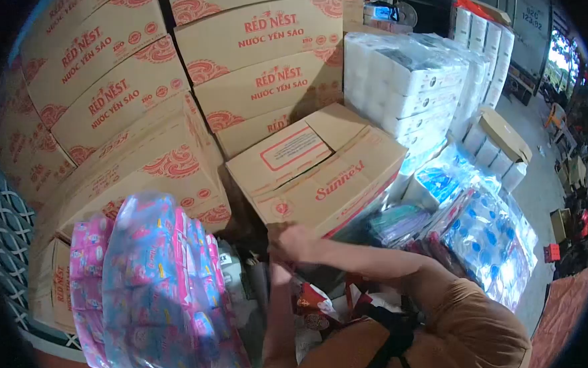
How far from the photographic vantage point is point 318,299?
521 millimetres

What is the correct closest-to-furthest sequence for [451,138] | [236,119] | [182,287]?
[182,287] < [236,119] < [451,138]

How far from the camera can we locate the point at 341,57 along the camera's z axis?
2.270 feet

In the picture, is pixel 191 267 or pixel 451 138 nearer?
pixel 191 267

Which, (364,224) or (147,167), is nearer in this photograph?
(147,167)

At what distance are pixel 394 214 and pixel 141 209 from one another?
853mm

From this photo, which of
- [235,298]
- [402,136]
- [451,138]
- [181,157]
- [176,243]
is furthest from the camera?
[451,138]

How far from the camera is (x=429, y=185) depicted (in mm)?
718

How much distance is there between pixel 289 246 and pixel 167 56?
63.5 cm

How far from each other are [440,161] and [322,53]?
69.9 centimetres

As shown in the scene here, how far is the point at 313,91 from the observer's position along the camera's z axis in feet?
2.521

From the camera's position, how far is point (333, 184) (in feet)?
1.819

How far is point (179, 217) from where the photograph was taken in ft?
1.373

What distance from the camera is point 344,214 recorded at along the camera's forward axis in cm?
52.1

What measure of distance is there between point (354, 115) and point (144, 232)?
2.358ft

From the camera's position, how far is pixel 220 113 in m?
0.692

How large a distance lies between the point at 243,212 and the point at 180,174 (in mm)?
406

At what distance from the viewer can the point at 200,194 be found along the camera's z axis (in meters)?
0.523

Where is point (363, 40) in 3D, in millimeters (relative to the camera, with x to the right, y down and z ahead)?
(258, -534, 590)

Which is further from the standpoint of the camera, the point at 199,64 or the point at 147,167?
the point at 199,64

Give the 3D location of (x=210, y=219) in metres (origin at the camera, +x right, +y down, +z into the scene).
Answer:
(-0.249, 0.105, 0.572)

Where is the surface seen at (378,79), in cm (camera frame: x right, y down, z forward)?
(27.3, -33.7, 55.9)

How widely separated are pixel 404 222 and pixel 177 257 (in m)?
0.771
